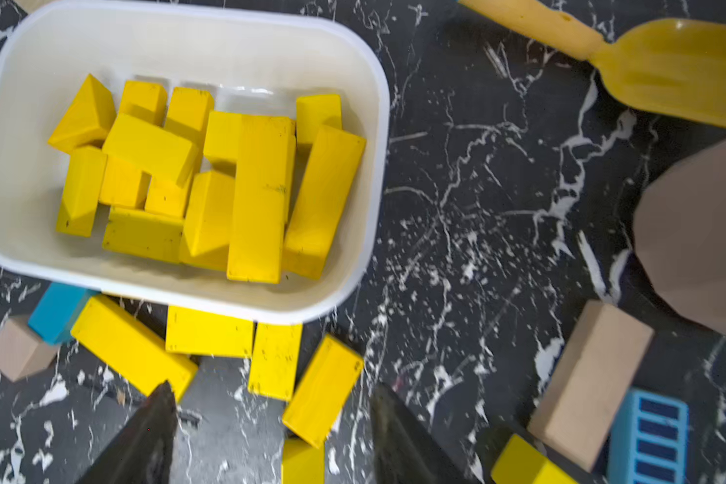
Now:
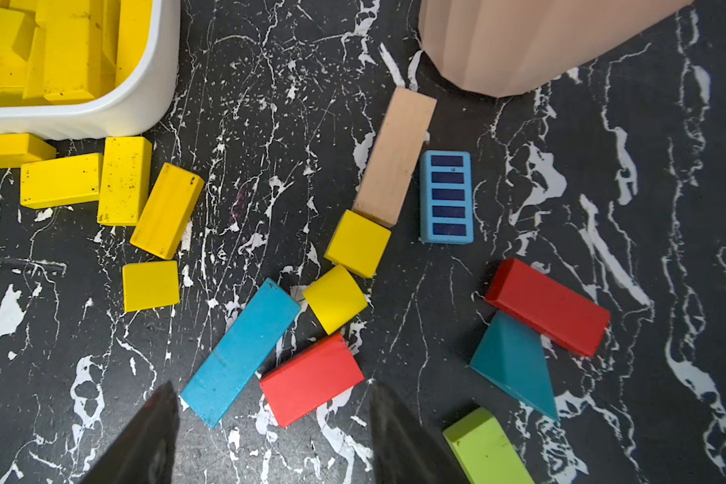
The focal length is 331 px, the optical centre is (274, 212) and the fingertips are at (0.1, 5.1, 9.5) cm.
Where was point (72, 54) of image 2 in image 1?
[263, 235]
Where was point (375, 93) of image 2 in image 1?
[567, 292]
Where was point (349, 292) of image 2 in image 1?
out of view
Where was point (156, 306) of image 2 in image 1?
out of view
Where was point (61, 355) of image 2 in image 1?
out of view
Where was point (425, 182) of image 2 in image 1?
[629, 427]
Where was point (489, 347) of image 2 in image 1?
out of view
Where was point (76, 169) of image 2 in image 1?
[228, 324]
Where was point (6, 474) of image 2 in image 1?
out of view
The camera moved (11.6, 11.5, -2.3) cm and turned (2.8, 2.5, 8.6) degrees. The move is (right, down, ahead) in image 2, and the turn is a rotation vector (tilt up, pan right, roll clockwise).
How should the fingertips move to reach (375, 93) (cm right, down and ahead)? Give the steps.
Match in image 1: (567, 292)
Lens distortion: small
Without the rotation = (567, 292) rotated by (-2.8, -2.5, -8.6) degrees = (554, 263)
Shift in x = 554 - 375 = 179 px
Pixels from centre = 554 - 274 = 280 px
Depth = (focal length · move right - pixels from centre · move ahead) / shift = (331 · 11.6 - 280 · (-2.3)) / 179 = (3839.6 - (-644)) / 179 = 4483.6 / 179 = 25.0 cm
Right of the camera ≈ 7.6 cm
Down from the camera ≈ -8.4 cm
From the fingertips = (right, down, depth) - fingertips = (7.6, -8.4, 25.0) - (0.1, 5.1, 9.5) = (7.5, -13.5, 15.5) cm
Between the fingers? no
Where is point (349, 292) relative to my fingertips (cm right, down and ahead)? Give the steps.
Match in image 1: out of view, so can't triangulate
Estimated depth ≈ 20.0 cm
Right of the camera ≈ 4.5 cm
Down from the camera ≈ 4.5 cm
From the fingertips = (right, down, depth) - fingertips = (4.5, 4.5, 20.0) - (0.1, 5.1, 9.5) = (4.4, -0.6, 10.5) cm
Between the fingers? no
